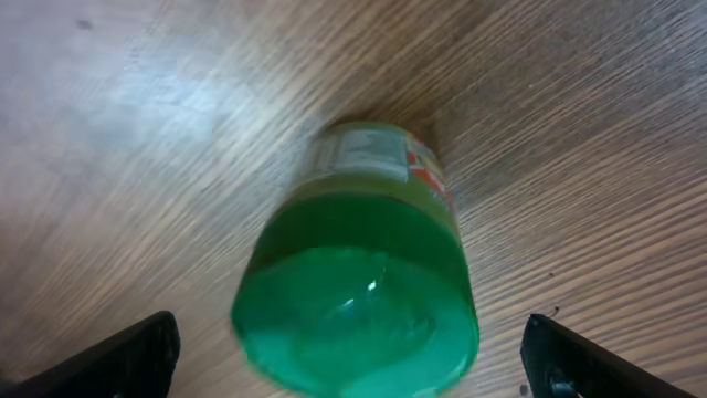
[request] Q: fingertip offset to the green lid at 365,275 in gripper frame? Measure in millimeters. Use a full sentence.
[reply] From the current fingertip position, the green lid at 365,275 is reached by moving 4 mm to the right, 21 mm up and 5 mm back.
